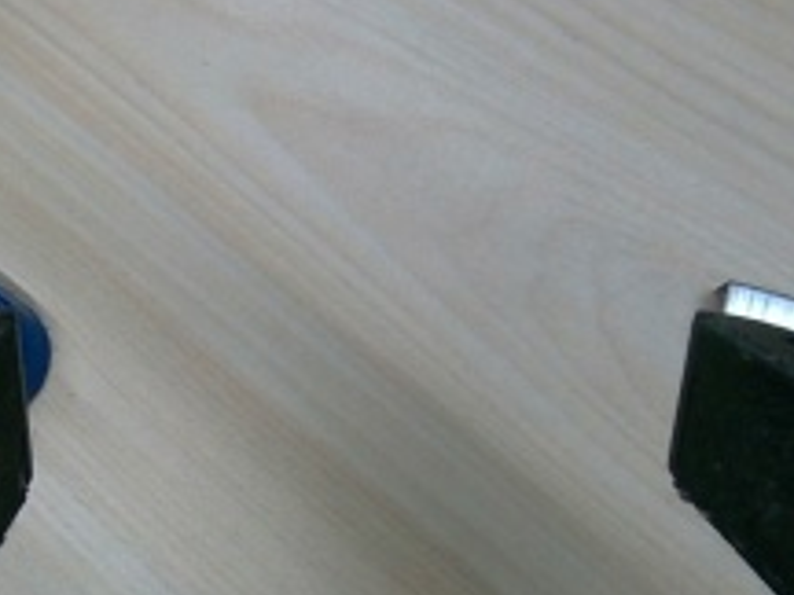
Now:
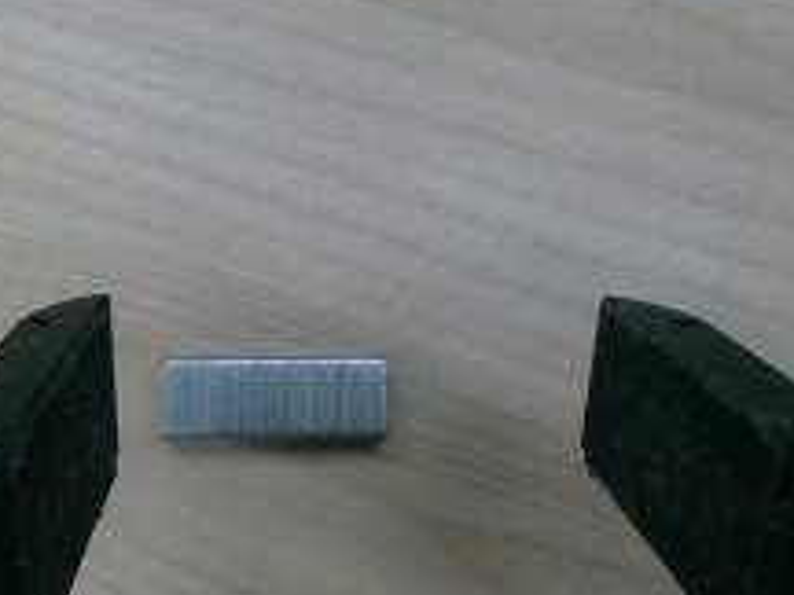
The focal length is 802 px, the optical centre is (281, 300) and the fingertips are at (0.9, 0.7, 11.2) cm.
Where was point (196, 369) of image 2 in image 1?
[758, 298]
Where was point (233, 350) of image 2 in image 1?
[793, 292]
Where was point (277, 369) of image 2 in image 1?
out of view
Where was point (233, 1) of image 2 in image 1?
out of view
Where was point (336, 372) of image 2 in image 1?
out of view
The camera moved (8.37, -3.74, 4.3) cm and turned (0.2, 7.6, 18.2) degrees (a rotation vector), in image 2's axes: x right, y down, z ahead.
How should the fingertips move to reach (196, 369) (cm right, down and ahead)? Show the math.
Same point in image 1: (758, 298)
Lens distortion: small
Without the rotation = (758, 298) rotated by (-0.2, -7.6, -18.2) degrees = (603, 178)
Parallax in x = 603 - 196 = 407 px
Pixels from centre = 603 - 281 = 322 px
Depth = (focal length · move right - pixels from centre · move ahead) / parallax = (802 · 8.37 - 322 · 4.3) / 407 = (6712.74 - 1384.6) / 407 = 5328.14 / 407 = 13.1 cm
Right of the camera = (x - centre x) · depth / focal length = (196 - 281) · 13.1 / 802 = -1.4 cm
Down from the camera = (y - centre y) · depth / focal length = (369 - 300) · 13.1 / 802 = 1.1 cm
From the fingertips = (right, down, depth) - fingertips = (-1.4, 1.1, 13.1) - (0.9, 0.7, 11.2) = (-2.3, 0.4, 1.9) cm
Would the fingertips close on that exact spot? no
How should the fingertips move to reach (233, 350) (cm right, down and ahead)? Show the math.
Same point in image 1: (793, 292)
Lens distortion: small
Without the rotation = (793, 292) rotated by (-0.2, -7.6, -18.2) degrees = (631, 163)
Parallax in x = 631 - 233 = 398 px
Pixels from centre = 631 - 281 = 350 px
Depth = (focal length · move right - pixels from centre · move ahead) / parallax = (802 · 8.37 - 350 · 4.3) / 398 = (6712.74 - 1505) / 398 = 5207.74 / 398 = 13.1 cm
Right of the camera = (x - centre x) · depth / focal length = (233 - 281) · 13.1 / 802 = -0.8 cm
Down from the camera = (y - centre y) · depth / focal length = (350 - 300) · 13.1 / 802 = 0.8 cm
From the fingertips = (right, down, depth) - fingertips = (-0.8, 0.8, 13.1) - (0.9, 0.7, 11.2) = (-1.7, 0.1, 1.9) cm
Would the fingertips close on that exact spot? no
